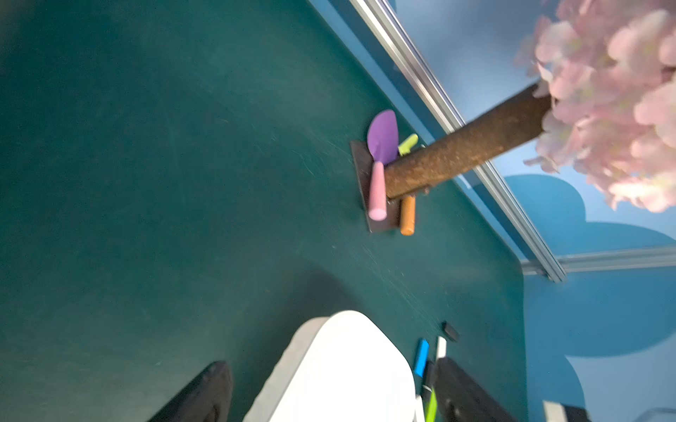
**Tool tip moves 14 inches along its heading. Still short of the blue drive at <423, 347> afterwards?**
No

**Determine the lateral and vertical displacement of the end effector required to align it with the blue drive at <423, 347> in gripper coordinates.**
14.5 centimetres to the right and 25.8 centimetres down

